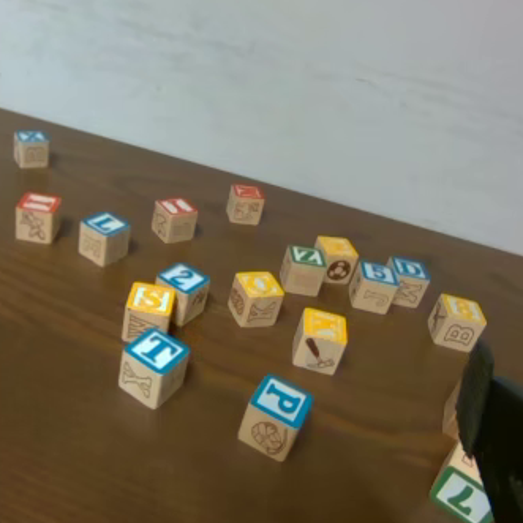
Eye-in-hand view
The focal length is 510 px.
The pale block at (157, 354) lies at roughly twelve inches from the camera.
